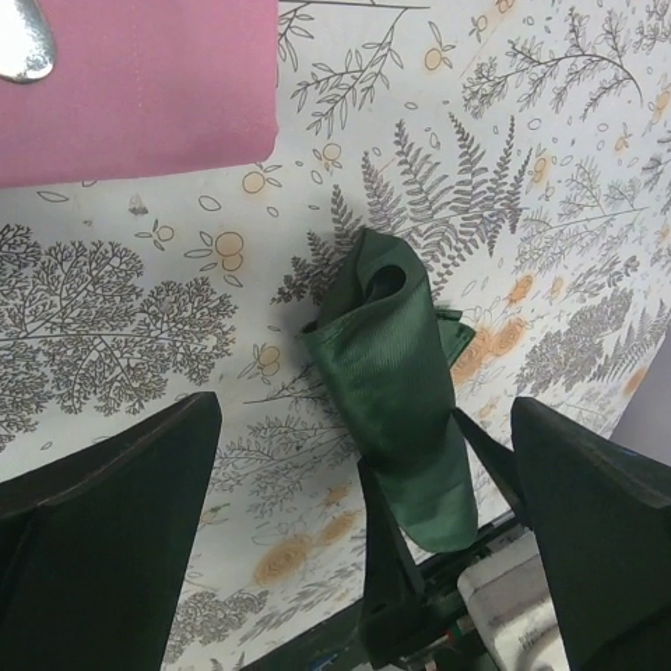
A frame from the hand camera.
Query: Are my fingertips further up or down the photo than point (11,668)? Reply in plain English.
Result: The fingertips are further up in the photo.
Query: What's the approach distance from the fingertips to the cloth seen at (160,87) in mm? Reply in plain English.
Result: Around 68 mm forward.
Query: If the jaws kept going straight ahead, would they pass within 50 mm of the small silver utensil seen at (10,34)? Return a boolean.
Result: False
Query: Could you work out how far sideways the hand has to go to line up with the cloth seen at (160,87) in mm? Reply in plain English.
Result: Maybe 56 mm left.
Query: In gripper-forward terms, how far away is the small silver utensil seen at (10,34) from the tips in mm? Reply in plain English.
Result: Close to 56 mm.
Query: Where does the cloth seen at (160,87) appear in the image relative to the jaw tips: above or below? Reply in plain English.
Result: The cloth seen at (160,87) appears above the jaw tips in the image.
